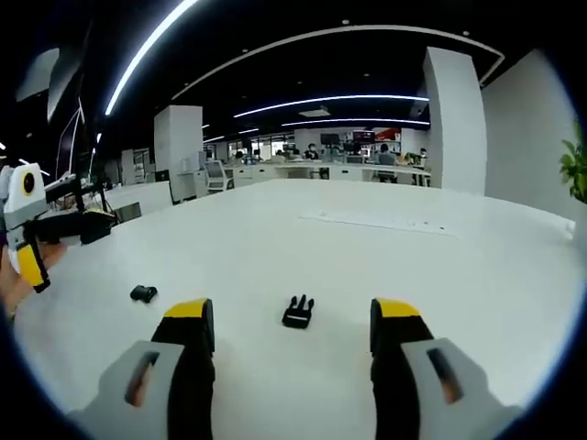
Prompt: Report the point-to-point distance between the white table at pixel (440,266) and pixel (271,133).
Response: That's roughly 5.49 meters.

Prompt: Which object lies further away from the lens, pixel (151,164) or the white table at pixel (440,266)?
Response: Pixel (151,164) lies farther out.

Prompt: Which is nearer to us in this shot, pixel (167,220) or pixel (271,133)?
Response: I'd say pixel (167,220).

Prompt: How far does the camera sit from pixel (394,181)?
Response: Somewhere near 4.21 meters.

